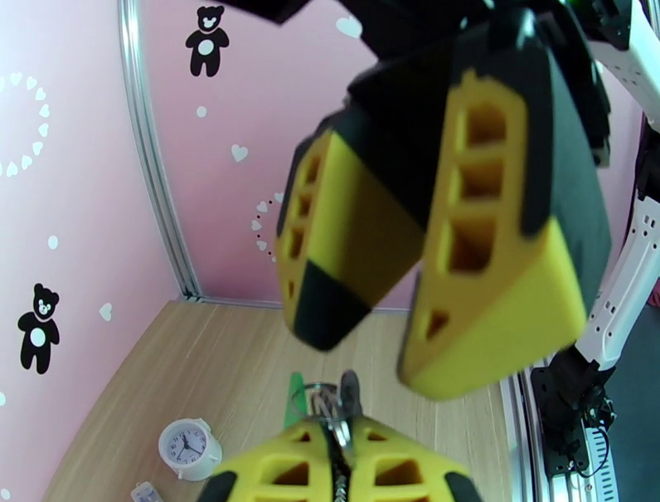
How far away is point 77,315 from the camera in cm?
48.8

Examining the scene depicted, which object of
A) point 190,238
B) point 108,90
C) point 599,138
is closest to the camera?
point 599,138

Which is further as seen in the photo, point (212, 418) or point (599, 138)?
point (212, 418)

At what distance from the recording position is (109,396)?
505mm

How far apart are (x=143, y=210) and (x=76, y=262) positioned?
0.724ft

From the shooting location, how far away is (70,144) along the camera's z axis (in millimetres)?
460

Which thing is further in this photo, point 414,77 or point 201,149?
point 201,149

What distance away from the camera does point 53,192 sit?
1.432 feet

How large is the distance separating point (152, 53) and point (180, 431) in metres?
0.71

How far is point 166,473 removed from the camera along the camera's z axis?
0.38m

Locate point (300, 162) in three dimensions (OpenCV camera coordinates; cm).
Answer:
(-1.0, -3.0, 11.5)

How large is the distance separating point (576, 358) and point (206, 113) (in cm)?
73.1

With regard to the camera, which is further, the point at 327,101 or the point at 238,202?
the point at 238,202

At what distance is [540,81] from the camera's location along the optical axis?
47 millimetres

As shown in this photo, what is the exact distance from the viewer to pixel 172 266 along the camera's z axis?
0.78 m

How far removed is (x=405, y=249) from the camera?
116mm

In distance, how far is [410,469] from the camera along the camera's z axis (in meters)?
0.07

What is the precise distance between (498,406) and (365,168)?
47.2 cm

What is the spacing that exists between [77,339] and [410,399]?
1.909ft

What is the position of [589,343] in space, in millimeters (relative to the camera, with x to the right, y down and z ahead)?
(297, 104, 298)

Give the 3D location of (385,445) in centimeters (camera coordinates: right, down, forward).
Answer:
(1.3, 4.6, 7.2)

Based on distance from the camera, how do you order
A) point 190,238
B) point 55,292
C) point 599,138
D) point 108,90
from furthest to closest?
point 190,238
point 108,90
point 55,292
point 599,138

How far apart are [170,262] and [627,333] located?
0.89m
